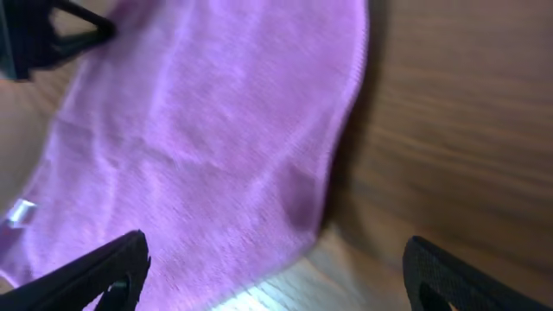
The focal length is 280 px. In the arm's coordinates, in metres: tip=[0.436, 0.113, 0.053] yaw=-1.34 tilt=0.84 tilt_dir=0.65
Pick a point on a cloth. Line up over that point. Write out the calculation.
Cloth: at (207, 148)
Going straight down, the gripper lands at: (322, 253)
Offset right in the image: about -0.079 m
Offset up in the image: about 0.071 m
Image right, in the arm's axes = (cos(yaw), sin(yaw)) = (cos(-1.34), sin(-1.34)) = (0.229, -0.973)
Image up, in the arm's axes = (-sin(yaw), cos(yaw)) = (0.973, 0.229)
Move = offset right * image right + offset up * image up = -0.079 * (0.229, -0.973) + 0.071 * (0.973, 0.229) = (0.051, 0.093) m
Target = tip + move = (0.436, 0.113) + (0.051, 0.093) = (0.487, 0.206) m
Distance to move = sqrt(0.051^2 + 0.093^2) = 0.106 m
Lined up to begin with (within 0.02 m)? 0.106 >= 0.02, so no
